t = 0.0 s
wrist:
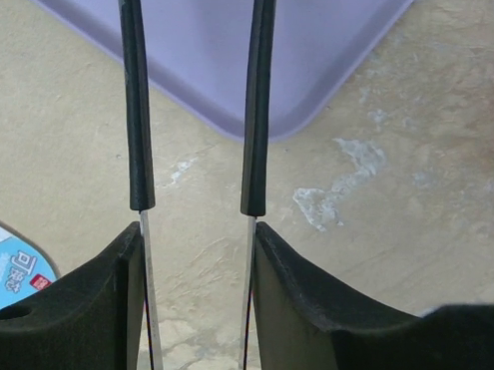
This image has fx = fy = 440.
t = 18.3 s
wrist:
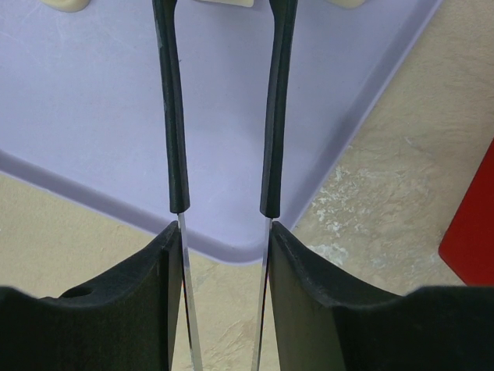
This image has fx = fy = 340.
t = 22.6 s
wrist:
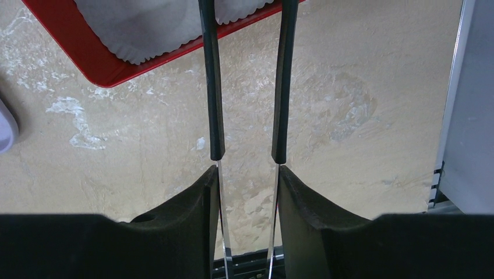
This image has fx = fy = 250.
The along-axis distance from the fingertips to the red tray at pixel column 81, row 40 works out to 67 millimetres.
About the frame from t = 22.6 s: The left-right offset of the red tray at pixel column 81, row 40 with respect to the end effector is 105 millimetres to the left.
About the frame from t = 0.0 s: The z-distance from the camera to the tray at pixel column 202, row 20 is 209 millimetres.
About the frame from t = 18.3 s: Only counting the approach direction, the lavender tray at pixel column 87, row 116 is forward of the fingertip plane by 83 millimetres.
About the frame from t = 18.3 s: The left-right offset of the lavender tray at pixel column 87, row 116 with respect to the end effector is 85 millimetres to the left.
